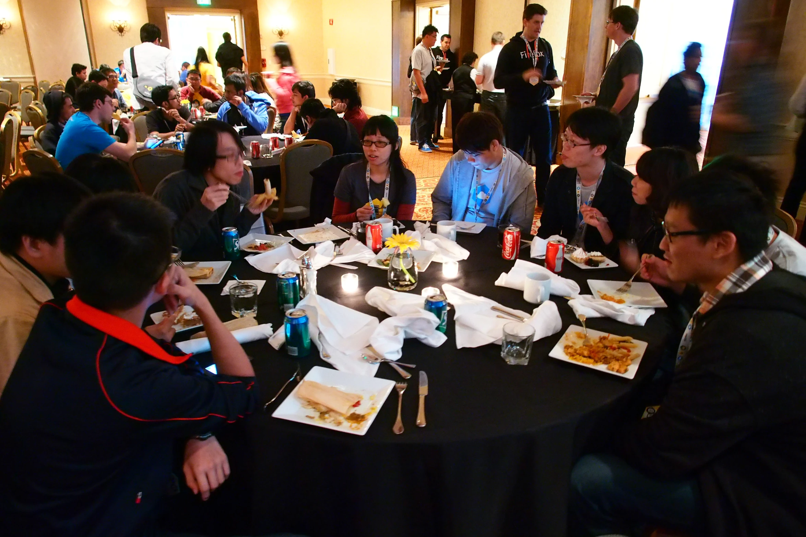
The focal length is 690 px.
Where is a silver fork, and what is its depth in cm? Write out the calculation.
Location: (400, 404)
Endpoints: (397, 434), (401, 382)
Apparent span = √((401 − 397)² + (434 − 382)²) = 52 px
Physical span ≈ 12.2 cm
Depth = focal length × physical span / apparent span = 690 × 12.2 / 52 = 161.9 cm
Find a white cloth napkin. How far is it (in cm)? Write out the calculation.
Location: (490, 324)
Endpoints: (454, 316), (562, 324)
Apparent span = √((562 − 454)² + (324 − 316)²) = 108 px
Physical span ≈ 32.3 cm
Depth = focal length × physical span / apparent span = 690 × 32.3 / 108 = 206.4 cm
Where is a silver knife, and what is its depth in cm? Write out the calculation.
Location: (422, 399)
Endpoints: (421, 426), (424, 371)
Apparent span = √((424 − 421)² + (426 − 371)²) = 55 px
Physical span ≈ 13.2 cm
Depth = focal length × physical span / apparent span = 690 × 13.2 / 55 = 165.6 cm
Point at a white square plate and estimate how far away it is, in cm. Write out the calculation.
Location: (342, 383)
Endpoints: (272, 414), (394, 386)
Apparent span = √((394 − 272)² + (414 − 386)²) = 125 px
Physical span ≈ 31.9 cm
Depth = focal length × physical span / apparent span = 690 × 31.9 / 125 = 176.1 cm
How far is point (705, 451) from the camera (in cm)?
163.8
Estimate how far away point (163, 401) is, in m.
1.51
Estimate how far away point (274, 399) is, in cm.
172.3
